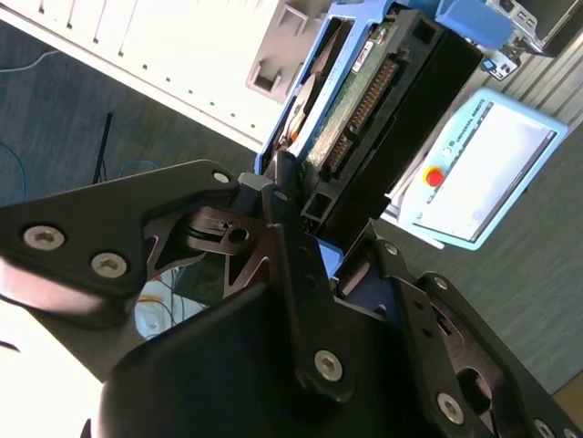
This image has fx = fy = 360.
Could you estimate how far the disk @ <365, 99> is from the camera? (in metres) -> 0.117 metres
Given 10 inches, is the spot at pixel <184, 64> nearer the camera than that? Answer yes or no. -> No
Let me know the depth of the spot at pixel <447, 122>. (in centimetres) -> 62.4 centimetres
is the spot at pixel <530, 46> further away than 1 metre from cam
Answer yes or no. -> No
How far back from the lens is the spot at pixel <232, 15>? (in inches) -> 22.0 inches
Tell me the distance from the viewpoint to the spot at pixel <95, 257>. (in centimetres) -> 6.9 centimetres
